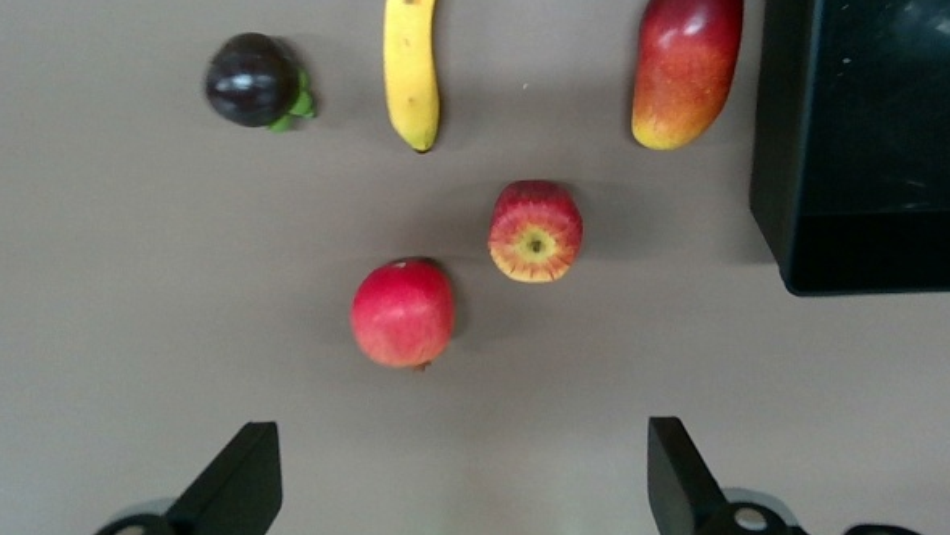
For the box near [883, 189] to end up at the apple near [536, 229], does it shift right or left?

left

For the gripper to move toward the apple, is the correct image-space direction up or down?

up

